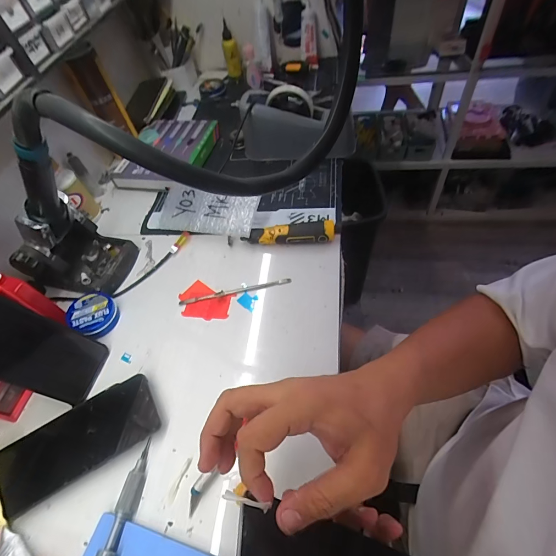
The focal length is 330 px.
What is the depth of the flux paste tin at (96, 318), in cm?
46.2
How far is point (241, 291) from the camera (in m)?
0.47
